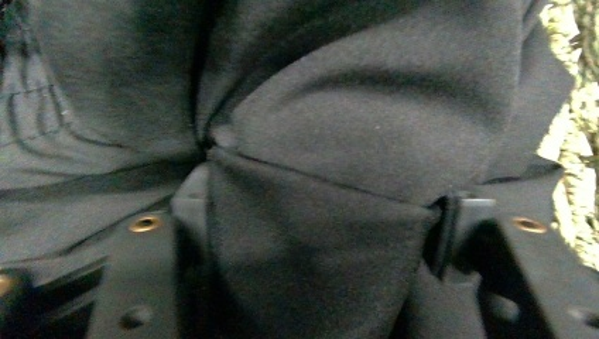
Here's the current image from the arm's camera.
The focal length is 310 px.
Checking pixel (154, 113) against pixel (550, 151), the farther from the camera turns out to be pixel (550, 151).
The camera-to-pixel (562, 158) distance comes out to 5.0 inches.
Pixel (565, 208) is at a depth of 5.1 inches.
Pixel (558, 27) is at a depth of 5.0 inches.
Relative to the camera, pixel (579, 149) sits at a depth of 4.9 inches.
